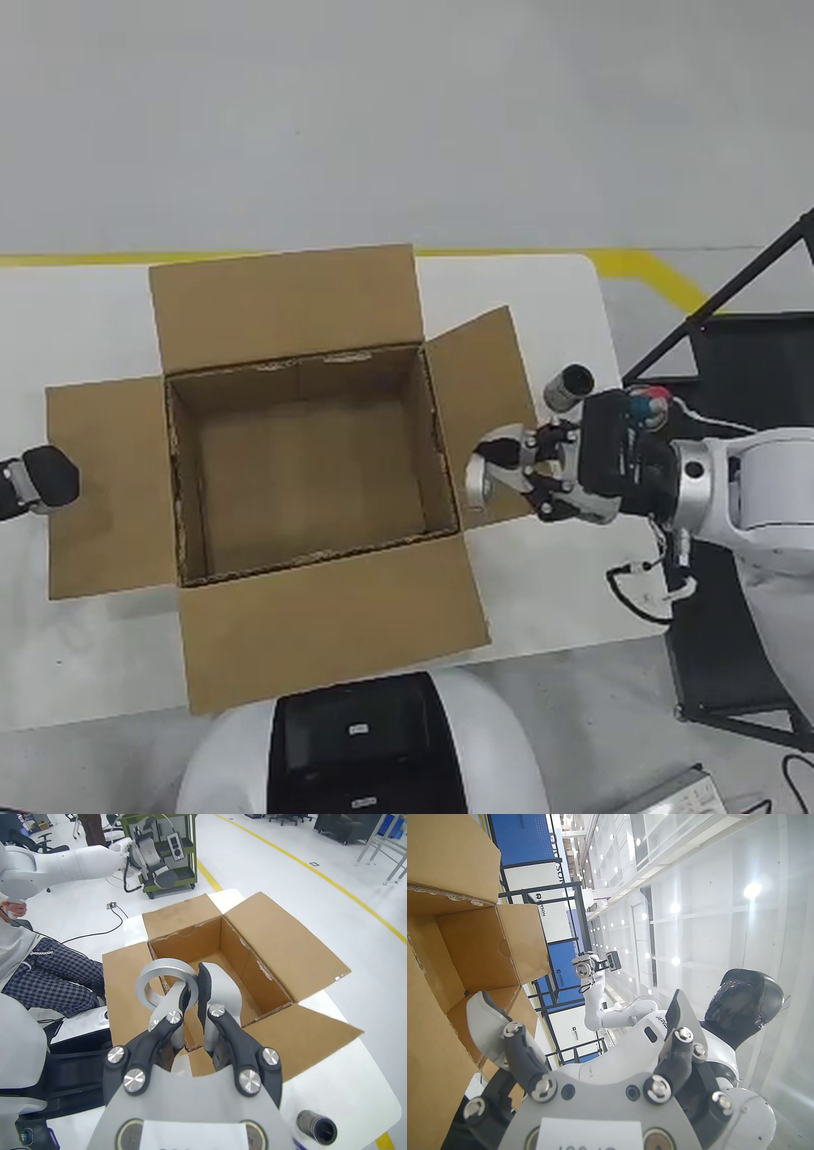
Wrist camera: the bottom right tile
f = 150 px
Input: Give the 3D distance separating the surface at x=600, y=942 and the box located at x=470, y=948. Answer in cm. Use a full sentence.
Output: The surface at x=600, y=942 and the box located at x=470, y=948 are 716.8 cm apart.
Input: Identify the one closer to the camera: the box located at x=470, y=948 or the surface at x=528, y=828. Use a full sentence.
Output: Between the surface at x=528, y=828 and the box located at x=470, y=948, the nearer to the camera turns out to be the box located at x=470, y=948.
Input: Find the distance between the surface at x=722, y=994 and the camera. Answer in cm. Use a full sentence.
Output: The z-distance from the camera to the surface at x=722, y=994 is 49.6 cm.
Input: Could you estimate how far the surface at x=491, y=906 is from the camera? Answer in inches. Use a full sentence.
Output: The surface at x=491, y=906 appears at a camera distance of 14.5 in.
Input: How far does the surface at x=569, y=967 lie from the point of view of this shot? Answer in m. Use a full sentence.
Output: The surface at x=569, y=967 sits 3.232 m from the camera.
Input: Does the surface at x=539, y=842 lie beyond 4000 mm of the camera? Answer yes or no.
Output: no
